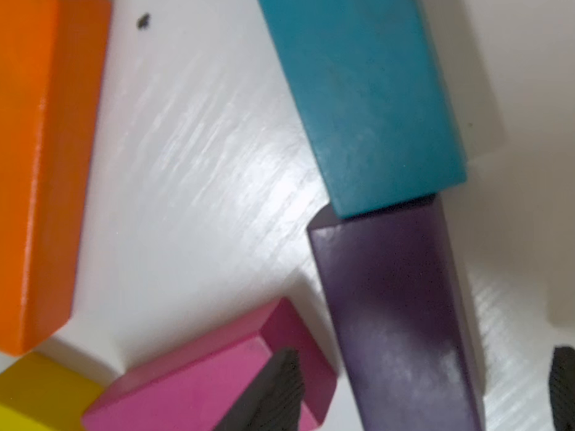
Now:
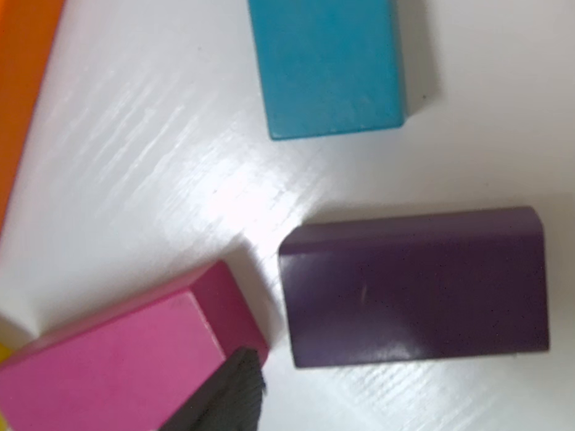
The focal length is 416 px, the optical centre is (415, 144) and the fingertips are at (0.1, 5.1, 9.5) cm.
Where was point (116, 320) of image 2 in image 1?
[194, 364]
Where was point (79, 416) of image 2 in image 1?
out of view
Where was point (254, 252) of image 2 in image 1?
[312, 286]
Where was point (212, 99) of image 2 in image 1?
[256, 143]
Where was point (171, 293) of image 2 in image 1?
[241, 337]
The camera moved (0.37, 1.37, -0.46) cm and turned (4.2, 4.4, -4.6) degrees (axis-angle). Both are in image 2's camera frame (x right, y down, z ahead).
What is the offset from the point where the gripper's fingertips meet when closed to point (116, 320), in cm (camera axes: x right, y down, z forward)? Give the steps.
Same point in image 1: (194, 364)
Lens distortion: small
Corrected for the turn = (194, 364) rotated by (-4.2, -4.4, 4.6) degrees = (120, 395)
Parallax in y = 395 - 320 = 75 px
Pixels from centre = 395 - 144 = 251 px
Depth = (focal length × move down - pixels from centre × move ahead) / parallax = (416 × 1.37 - 251 × (-0.46)) / 75 = (569.92 - (-115.46)) / 75 = 685.38 / 75 = 9.1 cm
Right of the camera ≈ -6.6 cm
Down from the camera ≈ 3.6 cm
From the fingertips = (right, down, depth) - fingertips = (-6.6, 3.6, 9.1) - (0.1, 5.1, 9.5) = (-6.7, -1.5, -0.4) cm
Would closing now pinch that exact spot? no
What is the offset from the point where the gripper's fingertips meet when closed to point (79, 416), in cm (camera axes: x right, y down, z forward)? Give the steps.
Same point in image 1: out of view, so can't triangulate
Estimated depth ≈ 10.1 cm
Right of the camera ≈ -8.2 cm
Down from the camera ≈ 6.2 cm
From the fingertips = (right, down, depth) - fingertips = (-8.2, 6.2, 10.1) - (0.1, 5.1, 9.5) = (-8.3, 1.1, 0.6) cm
Would closing now pinch that exact spot? no
